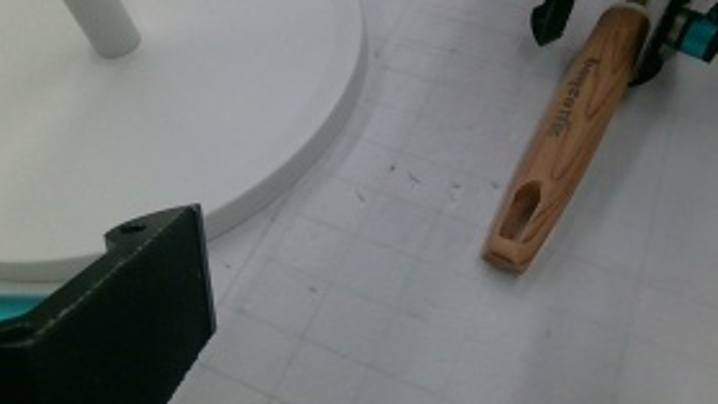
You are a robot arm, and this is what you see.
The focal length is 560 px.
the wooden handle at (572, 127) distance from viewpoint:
197mm.
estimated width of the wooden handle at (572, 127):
20mm.
